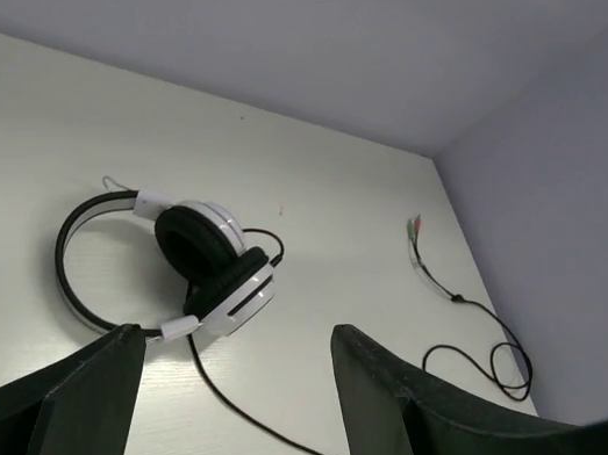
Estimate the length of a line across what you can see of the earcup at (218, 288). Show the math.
Actual span ≈ 9.5 cm
Endpoints: (186, 315), (262, 252)
Apparent span = √((262 - 186)² + (315 - 252)²) = 99 px
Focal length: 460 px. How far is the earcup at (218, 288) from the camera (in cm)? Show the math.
Distance from the camera = focal length · actual span / apparent span = 460 · 9.5 / 99 = 44.1 cm
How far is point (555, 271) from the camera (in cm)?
77.1
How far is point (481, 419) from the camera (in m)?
0.069
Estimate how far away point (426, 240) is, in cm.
81.0
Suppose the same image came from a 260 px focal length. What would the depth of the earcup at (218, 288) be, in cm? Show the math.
Distance from the camera = focal length · actual span / apparent span = 260 · 9.5 / 99 = 24.9 cm
